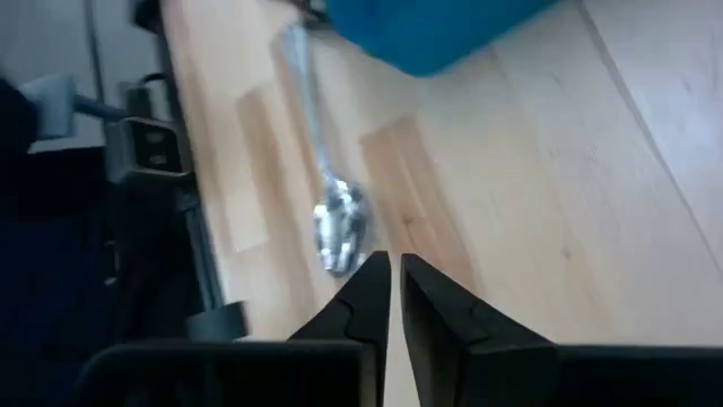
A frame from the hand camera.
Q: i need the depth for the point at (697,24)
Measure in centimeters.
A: 15.6 centimeters
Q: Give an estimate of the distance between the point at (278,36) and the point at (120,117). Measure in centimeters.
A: 12.6 centimeters
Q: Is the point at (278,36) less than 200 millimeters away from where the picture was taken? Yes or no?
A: no
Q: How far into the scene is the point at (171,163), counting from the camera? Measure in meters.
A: 0.275 meters
